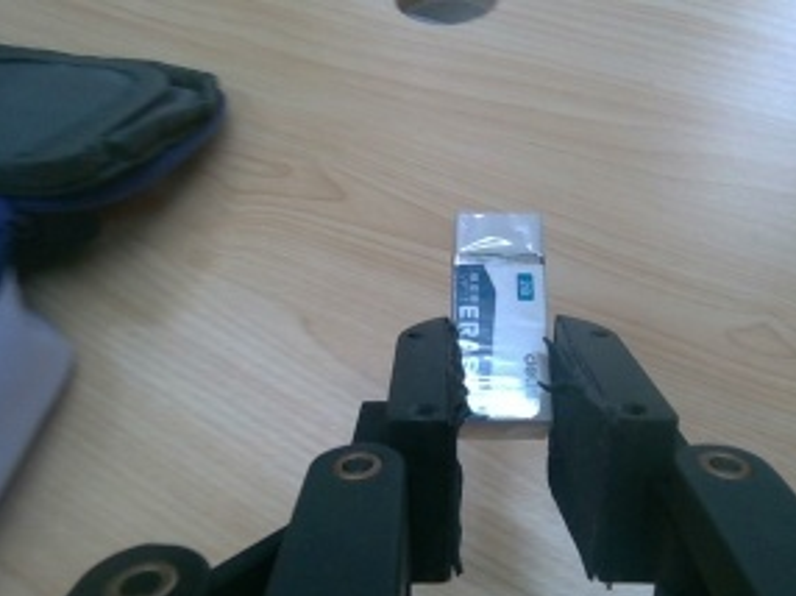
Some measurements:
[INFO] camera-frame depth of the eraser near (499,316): 10.8 centimeters
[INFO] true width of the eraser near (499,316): 1.7 centimeters
